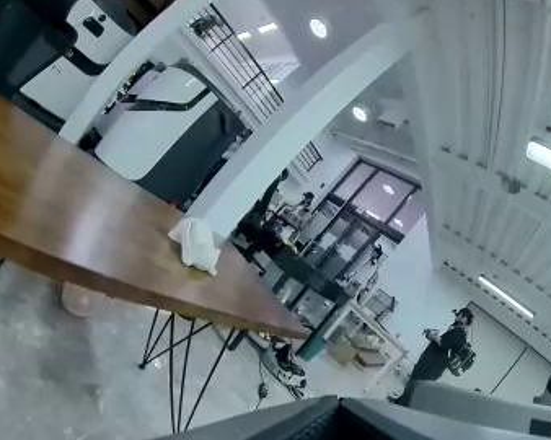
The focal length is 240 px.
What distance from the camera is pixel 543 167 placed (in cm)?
142.3

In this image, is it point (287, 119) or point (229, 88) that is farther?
point (229, 88)

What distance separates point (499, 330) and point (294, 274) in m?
4.081

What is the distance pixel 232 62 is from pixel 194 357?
6.872 meters

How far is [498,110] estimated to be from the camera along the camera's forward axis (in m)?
1.551

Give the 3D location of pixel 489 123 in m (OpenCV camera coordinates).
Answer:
(1.835, -1.009, 1.713)

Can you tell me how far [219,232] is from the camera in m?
1.531

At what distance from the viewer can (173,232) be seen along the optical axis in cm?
62.4

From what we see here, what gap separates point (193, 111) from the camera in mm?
1604

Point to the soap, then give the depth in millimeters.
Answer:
[199, 243], 581 millimeters

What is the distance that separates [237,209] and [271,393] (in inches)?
48.91

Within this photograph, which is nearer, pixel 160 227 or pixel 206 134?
pixel 160 227

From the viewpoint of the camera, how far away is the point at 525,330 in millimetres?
2477

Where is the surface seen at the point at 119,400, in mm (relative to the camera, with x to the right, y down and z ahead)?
(-675, 665, 783)

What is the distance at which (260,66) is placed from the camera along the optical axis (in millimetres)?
6780

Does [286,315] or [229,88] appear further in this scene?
[229,88]

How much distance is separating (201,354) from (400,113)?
669.7 cm

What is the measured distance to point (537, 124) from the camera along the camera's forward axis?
1230 millimetres
